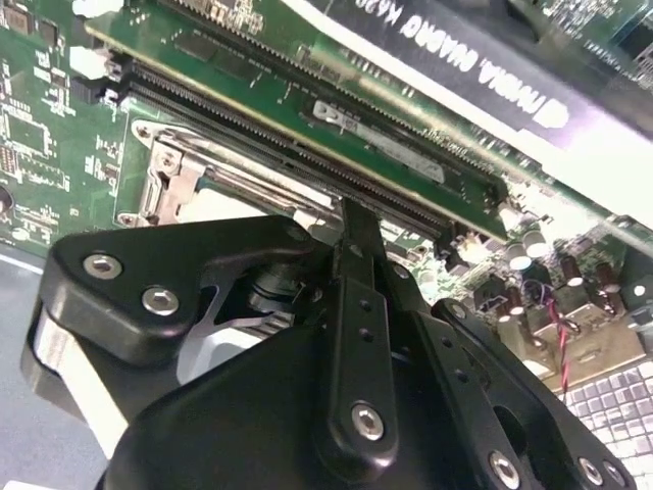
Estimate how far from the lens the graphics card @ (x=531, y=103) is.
Around 0.061 m
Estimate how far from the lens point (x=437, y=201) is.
Around 0.125 m
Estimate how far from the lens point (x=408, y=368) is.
Around 0.092 m
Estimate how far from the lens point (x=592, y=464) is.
Around 0.080 m
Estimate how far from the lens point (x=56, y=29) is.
Around 0.134 m
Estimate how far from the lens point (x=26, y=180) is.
Around 0.187 m
